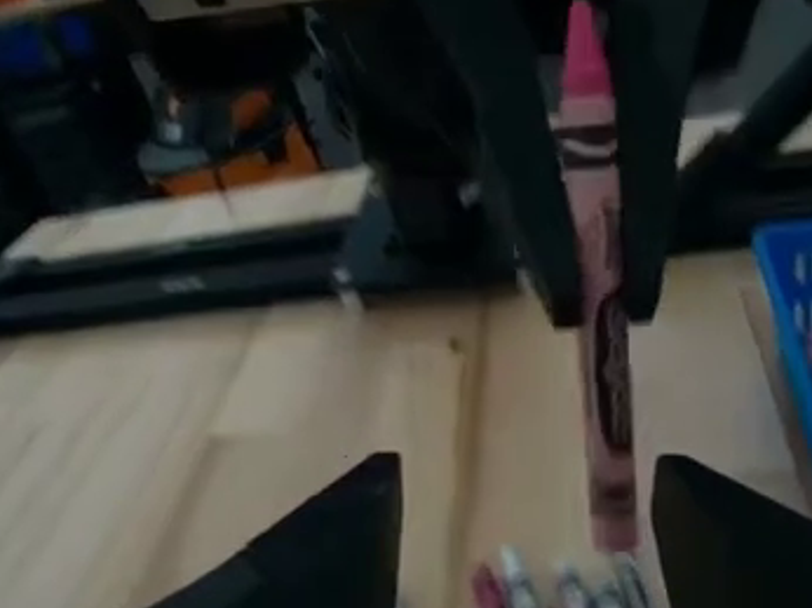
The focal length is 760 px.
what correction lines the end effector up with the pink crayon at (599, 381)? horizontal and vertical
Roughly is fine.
Go 1 cm to the right and 1 cm up.
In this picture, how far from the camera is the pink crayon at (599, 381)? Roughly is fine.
Its depth is about 12 cm.
